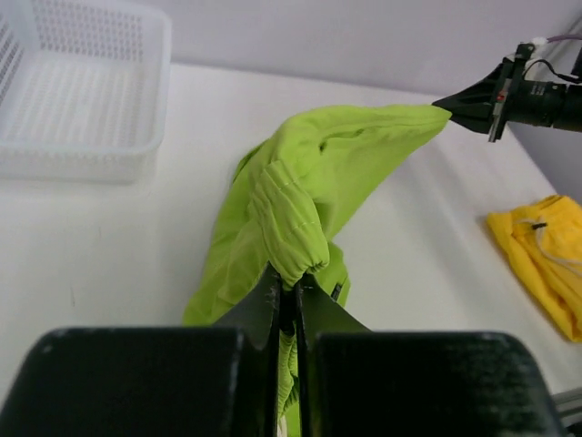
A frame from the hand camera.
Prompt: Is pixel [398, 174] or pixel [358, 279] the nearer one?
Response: pixel [358, 279]

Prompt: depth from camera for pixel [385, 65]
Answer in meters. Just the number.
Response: 0.829

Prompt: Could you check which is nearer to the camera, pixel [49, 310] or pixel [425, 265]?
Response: pixel [49, 310]

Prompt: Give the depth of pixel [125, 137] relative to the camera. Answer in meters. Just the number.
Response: 0.563

